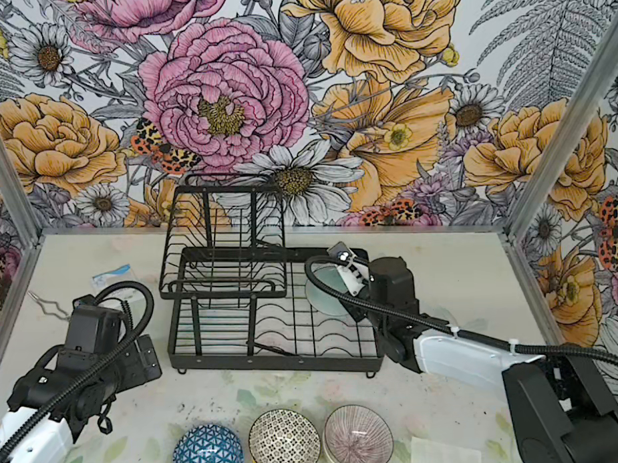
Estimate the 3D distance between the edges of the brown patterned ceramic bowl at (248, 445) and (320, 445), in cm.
11.9
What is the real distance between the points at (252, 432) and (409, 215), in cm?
70.6
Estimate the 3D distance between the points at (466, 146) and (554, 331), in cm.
45.0
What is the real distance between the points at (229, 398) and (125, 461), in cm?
21.4
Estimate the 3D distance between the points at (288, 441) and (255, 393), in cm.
12.6
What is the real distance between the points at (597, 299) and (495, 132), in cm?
39.6
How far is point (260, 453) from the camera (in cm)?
84.5
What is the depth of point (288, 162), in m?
1.130
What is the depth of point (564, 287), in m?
1.100
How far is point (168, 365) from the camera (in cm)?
97.1
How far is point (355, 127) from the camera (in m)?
1.067
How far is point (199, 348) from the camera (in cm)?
92.4
